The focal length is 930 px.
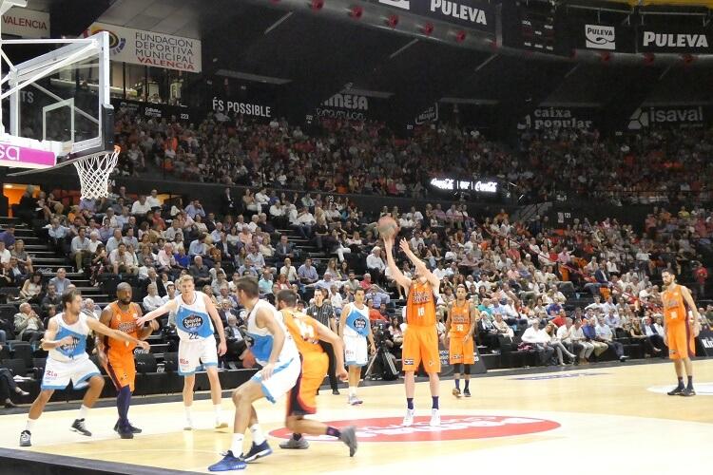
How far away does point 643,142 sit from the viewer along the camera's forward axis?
129 ft

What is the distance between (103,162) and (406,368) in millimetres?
5431

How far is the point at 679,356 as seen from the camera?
1349cm

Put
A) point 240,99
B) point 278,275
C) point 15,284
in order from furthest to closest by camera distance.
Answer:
point 240,99 > point 278,275 > point 15,284

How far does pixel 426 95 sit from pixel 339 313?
60.0ft

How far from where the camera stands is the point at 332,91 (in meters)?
32.8

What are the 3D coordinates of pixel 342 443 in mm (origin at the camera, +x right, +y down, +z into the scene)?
(-137, 2042, 9188)

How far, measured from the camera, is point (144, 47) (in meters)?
27.8

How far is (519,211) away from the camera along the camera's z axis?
32906mm

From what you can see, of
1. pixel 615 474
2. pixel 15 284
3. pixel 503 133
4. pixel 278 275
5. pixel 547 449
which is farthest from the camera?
pixel 503 133

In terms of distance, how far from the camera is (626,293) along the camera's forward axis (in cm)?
2712

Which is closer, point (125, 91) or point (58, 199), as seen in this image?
point (58, 199)

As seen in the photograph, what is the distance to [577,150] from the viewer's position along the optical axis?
37.9m

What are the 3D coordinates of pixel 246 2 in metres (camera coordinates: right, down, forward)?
(-2.97, -6.37, 25.06)

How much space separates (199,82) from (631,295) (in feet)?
50.0

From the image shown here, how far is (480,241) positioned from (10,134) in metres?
17.2

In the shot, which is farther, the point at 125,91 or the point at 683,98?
the point at 683,98

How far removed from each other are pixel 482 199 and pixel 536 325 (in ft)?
36.4

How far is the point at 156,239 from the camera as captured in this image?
19.7m

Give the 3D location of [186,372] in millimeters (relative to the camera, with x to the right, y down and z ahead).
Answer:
(-1960, 1565, 10695)

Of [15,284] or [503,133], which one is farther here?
[503,133]

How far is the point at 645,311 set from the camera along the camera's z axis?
87.6ft

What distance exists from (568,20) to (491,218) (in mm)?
8206
